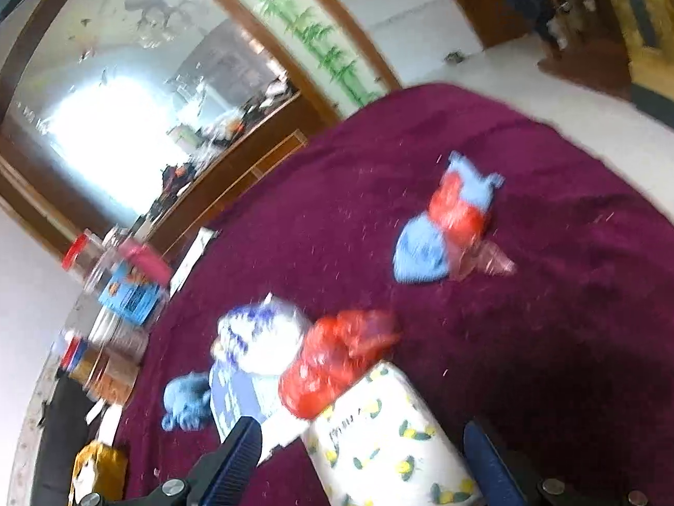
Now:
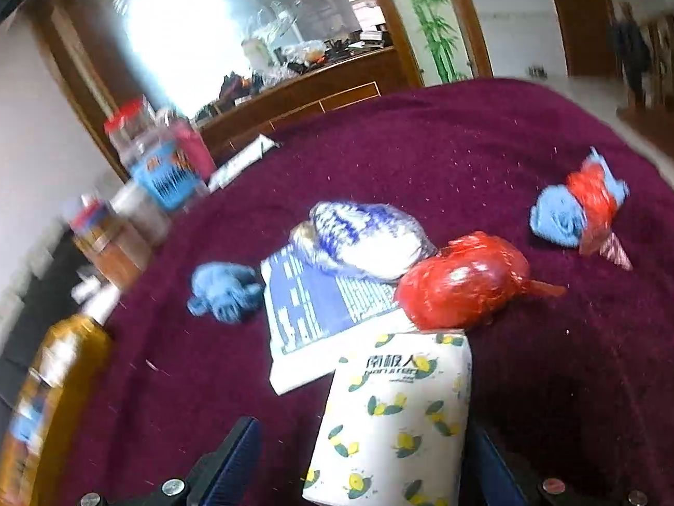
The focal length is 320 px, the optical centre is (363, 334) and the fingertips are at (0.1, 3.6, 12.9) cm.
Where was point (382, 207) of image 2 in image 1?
[269, 306]
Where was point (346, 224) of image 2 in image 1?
[237, 337]
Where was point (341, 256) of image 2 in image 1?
[240, 366]
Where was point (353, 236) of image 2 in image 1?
[243, 347]
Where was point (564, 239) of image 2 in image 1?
[431, 274]
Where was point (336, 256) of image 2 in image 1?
[238, 367]
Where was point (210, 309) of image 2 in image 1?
[177, 423]
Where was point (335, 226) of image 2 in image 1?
[230, 342]
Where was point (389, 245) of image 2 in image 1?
[274, 342]
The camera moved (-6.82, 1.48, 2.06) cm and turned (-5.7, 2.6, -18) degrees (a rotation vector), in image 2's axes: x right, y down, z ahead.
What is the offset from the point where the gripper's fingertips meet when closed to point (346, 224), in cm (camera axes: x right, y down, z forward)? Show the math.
In image 1: (237, 337)
Lens distortion: small
Without the rotation = (237, 337) rotated by (5.7, -2.6, 18) degrees = (229, 263)
Shift in x = 229 - 346 = -117 px
Pixels from centre = 229 - 363 = -134 px
Depth = (focal length * move right - pixels from centre * move ahead) / shift = (320 * (-6.82) - (-134) * 2.06) / (-117) = (-2182.4 - (-276.04)) / (-117) = -1906.36 / (-117) = 16.3 cm
Right of the camera: about -0.9 cm
Down from the camera: about -5.8 cm
Offset = (right, down, depth) - fingertips = (-0.9, -5.8, 16.3) - (0.1, 3.6, 12.9) = (-1.0, -9.4, 3.4) cm
If I closed now, would that point be between the fingertips? no
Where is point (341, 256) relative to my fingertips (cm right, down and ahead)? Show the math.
In image 1: (240, 366)
Lens distortion: small
Without the rotation = (240, 366) rotated by (5.7, -2.6, 18) degrees = (224, 292)
Shift in x = 224 - 341 = -117 px
Pixels from centre = 224 - 363 = -139 px
Depth = (focal length * move right - pixels from centre * move ahead) / shift = (320 * (-6.82) - (-139) * 2.06) / (-117) = (-2182.4 - (-286.34)) / (-117) = -1896.06 / (-117) = 16.2 cm
Right of the camera: about -1.1 cm
Down from the camera: about -4.1 cm
Offset = (right, down, depth) - fingertips = (-1.1, -4.1, 16.2) - (0.1, 3.6, 12.9) = (-1.2, -7.7, 3.3) cm
If I closed now, would that point be between the fingertips? no
